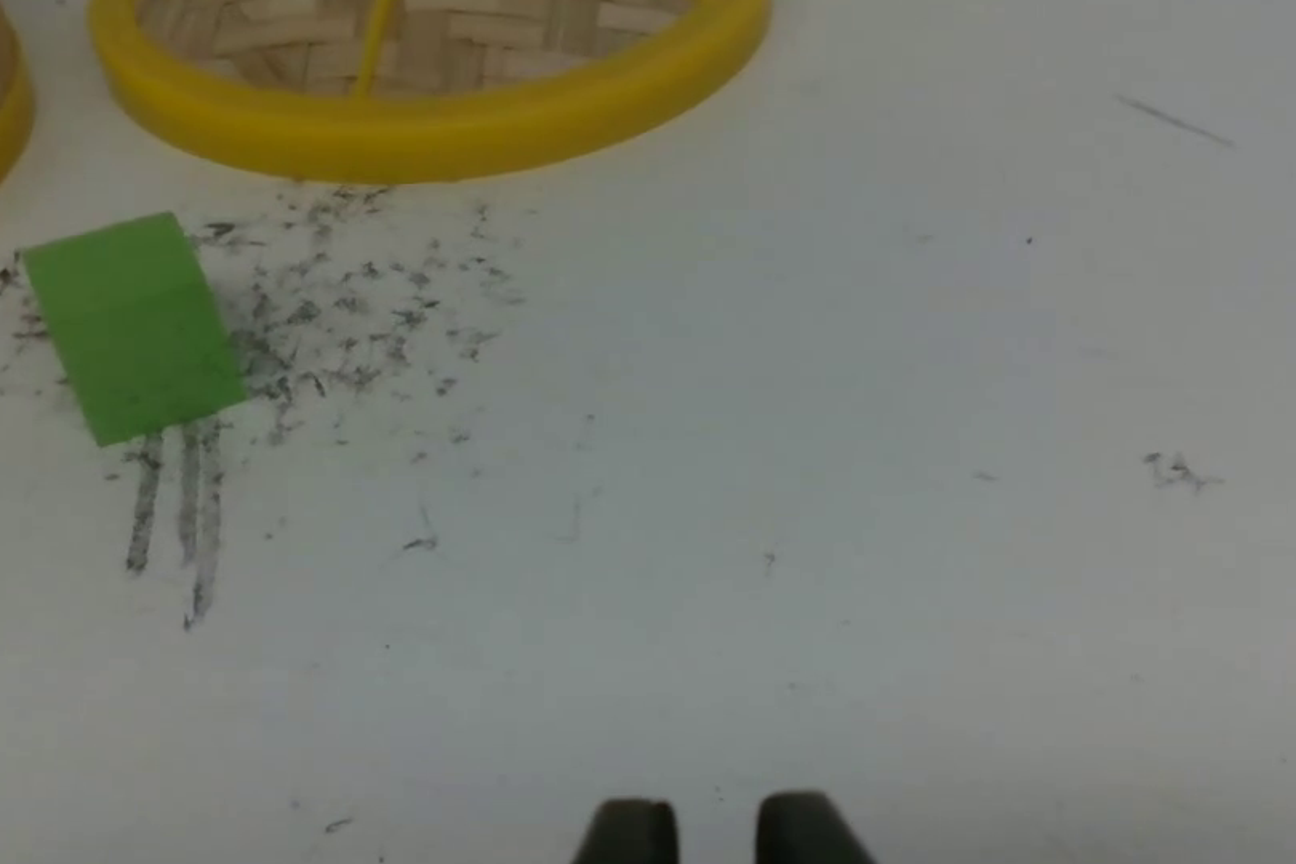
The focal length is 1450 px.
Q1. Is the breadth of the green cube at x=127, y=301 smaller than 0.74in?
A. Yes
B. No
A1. B

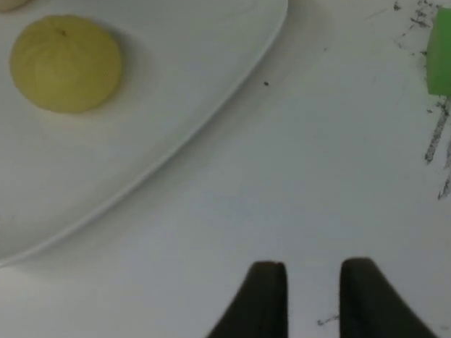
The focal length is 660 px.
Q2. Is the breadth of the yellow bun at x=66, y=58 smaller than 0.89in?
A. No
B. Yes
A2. A

